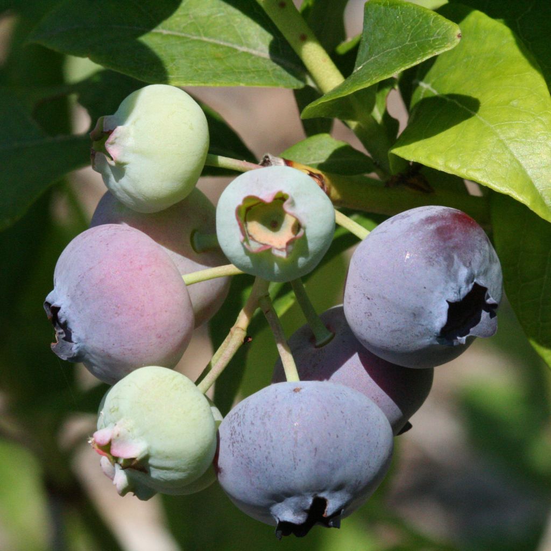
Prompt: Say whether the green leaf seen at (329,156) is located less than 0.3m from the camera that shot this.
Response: Yes.

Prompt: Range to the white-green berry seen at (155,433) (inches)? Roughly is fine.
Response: Around 4in.

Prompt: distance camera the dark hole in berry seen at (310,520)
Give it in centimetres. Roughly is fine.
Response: Around 10cm.

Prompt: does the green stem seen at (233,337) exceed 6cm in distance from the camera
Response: Yes.

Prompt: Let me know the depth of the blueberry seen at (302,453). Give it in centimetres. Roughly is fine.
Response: Around 10cm.

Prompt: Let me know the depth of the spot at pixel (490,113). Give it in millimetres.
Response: Around 108mm.

